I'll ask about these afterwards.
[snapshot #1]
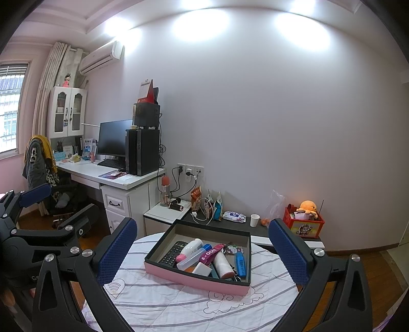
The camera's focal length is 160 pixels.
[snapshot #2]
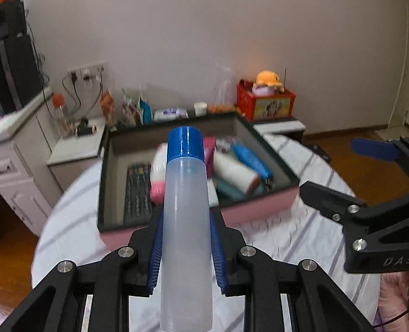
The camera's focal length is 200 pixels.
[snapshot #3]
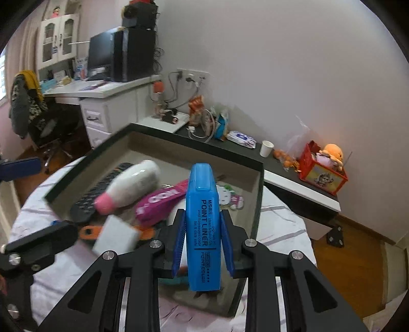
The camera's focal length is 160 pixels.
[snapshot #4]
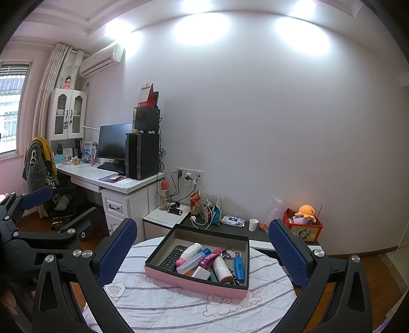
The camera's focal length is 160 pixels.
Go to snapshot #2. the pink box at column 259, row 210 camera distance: 0.28 metres
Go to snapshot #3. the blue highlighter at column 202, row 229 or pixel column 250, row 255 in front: Pixel column 250, row 255
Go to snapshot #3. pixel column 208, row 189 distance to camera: 0.12 metres
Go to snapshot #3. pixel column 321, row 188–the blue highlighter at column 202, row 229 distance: 1.02 metres
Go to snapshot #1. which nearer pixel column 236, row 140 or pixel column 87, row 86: Pixel column 236, row 140
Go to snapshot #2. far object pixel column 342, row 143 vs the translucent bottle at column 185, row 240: Pixel column 342, row 143
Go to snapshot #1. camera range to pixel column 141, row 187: 1.14 metres
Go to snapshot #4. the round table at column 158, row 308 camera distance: 0.27 metres
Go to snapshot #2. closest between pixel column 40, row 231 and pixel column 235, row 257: Pixel column 235, row 257
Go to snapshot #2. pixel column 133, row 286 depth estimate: 0.06 metres
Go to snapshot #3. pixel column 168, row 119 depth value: 1.00 metres
